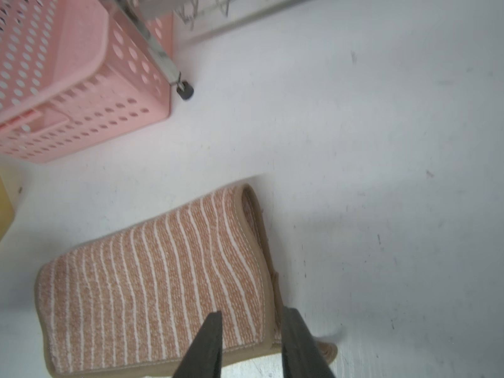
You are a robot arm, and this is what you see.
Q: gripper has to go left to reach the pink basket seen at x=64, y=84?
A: yes
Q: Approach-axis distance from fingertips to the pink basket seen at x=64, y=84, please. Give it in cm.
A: 12.3 centimetres
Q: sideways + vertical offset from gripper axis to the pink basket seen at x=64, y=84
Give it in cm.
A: 13.2 centimetres to the left, then 8.5 centimetres up
